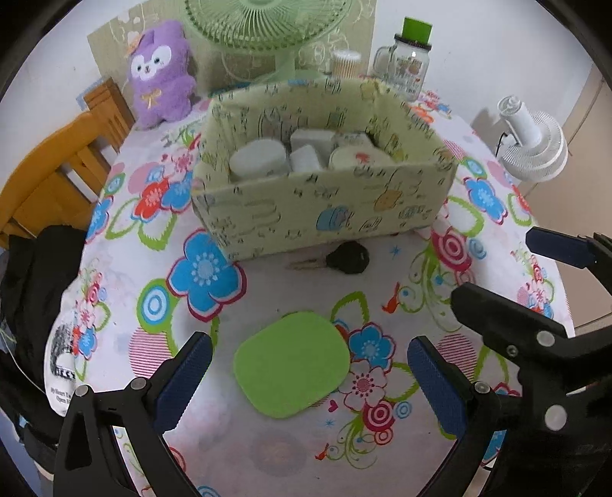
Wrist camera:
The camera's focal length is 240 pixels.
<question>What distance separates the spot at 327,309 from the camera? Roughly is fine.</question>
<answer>The depth is 197 millimetres.</answer>
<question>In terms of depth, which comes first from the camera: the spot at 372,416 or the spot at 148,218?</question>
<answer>The spot at 372,416, I think.</answer>
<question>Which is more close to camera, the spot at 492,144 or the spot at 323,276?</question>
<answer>The closer one is the spot at 323,276.</answer>
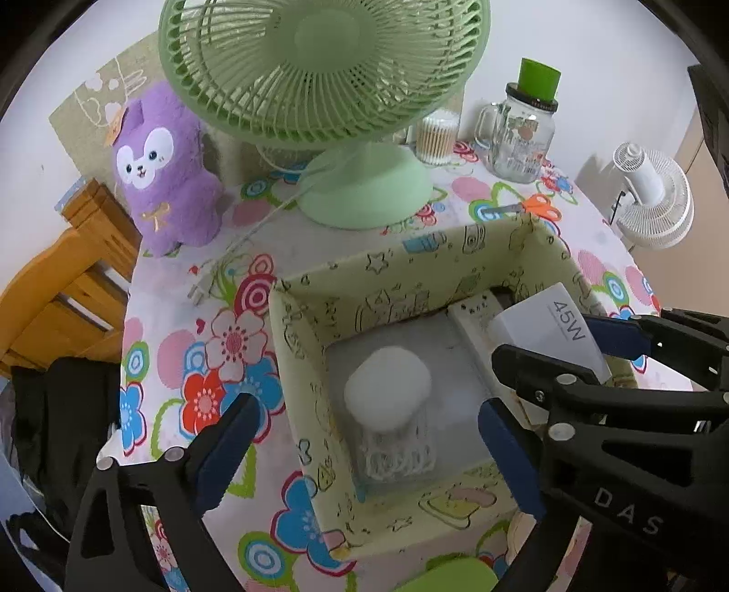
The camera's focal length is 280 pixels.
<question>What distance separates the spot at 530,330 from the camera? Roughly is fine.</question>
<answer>The depth is 110 millimetres.</answer>
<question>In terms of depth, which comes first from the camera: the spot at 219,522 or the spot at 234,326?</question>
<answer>The spot at 219,522, I think.</answer>
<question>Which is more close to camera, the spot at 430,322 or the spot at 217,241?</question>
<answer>The closer one is the spot at 430,322.</answer>
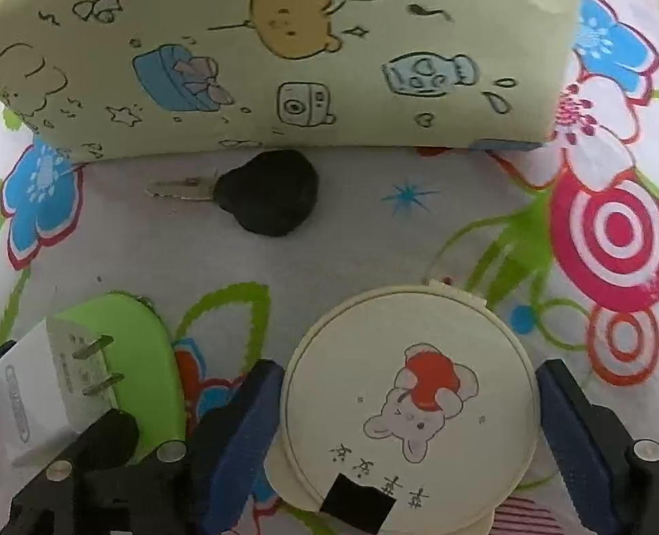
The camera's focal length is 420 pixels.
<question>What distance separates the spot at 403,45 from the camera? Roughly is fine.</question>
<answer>The depth is 85 millimetres.</answer>
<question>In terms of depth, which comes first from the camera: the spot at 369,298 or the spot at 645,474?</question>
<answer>The spot at 645,474, I think.</answer>
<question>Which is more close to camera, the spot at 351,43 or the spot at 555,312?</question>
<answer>The closer one is the spot at 351,43.</answer>
